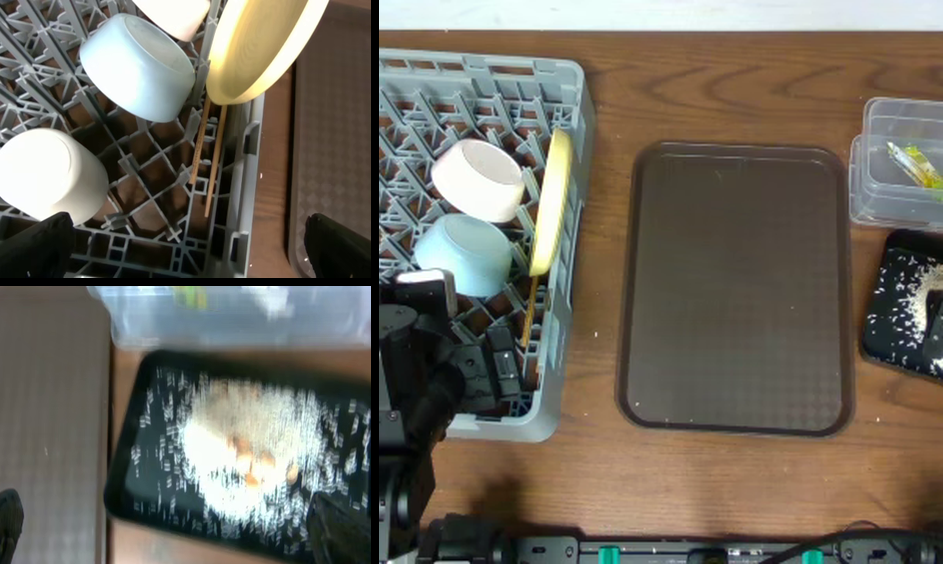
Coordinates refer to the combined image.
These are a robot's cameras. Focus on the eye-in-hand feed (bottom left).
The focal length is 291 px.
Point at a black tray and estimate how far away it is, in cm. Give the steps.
Location: (137, 466)
Edge pixels: (246, 549), (293, 369)
Span in pixels = √((293 − 246)² + (549 − 369)²) = 186 px
Physical span ≈ 19.7 cm
Distance = focal length × physical span ÷ span in pixels = 291 × 19.7 ÷ 186 = 30.8 cm
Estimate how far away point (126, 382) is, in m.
0.354
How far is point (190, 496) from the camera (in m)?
0.307
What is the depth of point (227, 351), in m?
0.353
